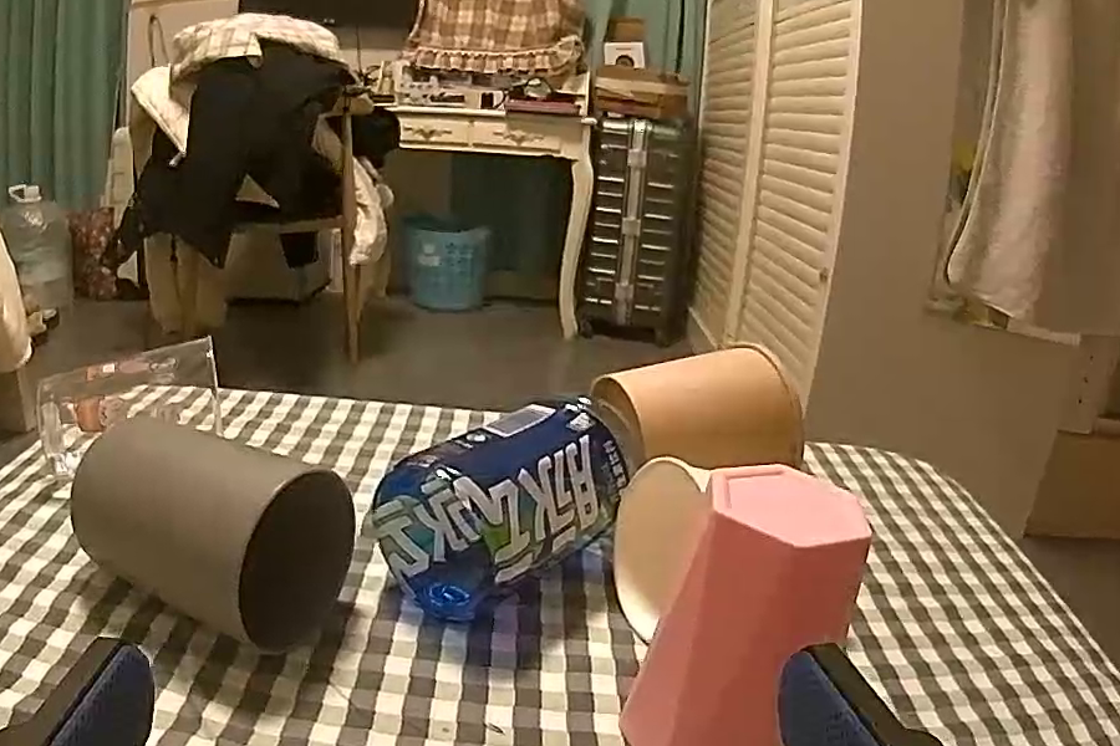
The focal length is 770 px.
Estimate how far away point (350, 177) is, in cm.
185.6
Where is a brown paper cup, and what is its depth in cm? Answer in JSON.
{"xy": [729, 405], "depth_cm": 35.0}
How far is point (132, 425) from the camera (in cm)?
28.7
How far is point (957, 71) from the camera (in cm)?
100.3
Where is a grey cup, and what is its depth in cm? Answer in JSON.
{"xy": [239, 535], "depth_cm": 23.8}
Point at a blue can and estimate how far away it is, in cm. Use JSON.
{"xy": [502, 501], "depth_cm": 27.1}
